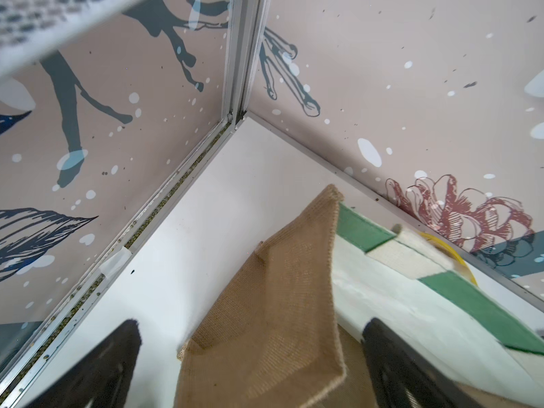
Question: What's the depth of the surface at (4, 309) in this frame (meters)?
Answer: 0.223 meters.

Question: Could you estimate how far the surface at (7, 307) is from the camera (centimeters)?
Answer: 22.5 centimeters.

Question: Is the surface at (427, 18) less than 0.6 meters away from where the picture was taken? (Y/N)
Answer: Y.

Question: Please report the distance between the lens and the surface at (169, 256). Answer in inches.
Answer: 12.8 inches.

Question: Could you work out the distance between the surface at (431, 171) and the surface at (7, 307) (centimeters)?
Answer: 60.8 centimeters.

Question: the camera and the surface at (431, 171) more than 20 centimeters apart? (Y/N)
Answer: Y.

